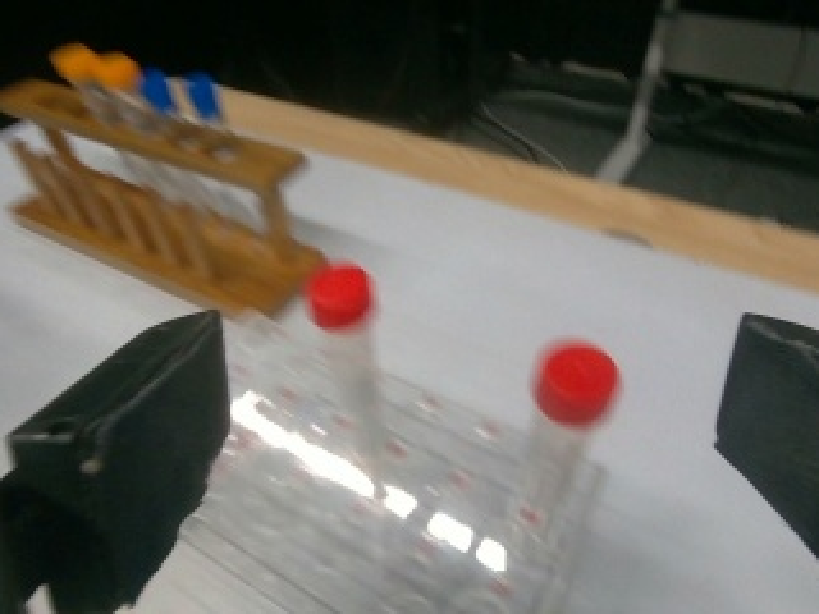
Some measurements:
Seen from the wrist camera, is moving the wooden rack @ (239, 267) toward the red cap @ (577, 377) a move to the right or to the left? Right
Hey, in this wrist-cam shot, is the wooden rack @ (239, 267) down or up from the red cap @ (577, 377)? Up
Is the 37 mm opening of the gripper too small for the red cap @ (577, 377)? No
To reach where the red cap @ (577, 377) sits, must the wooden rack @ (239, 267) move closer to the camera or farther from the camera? Closer
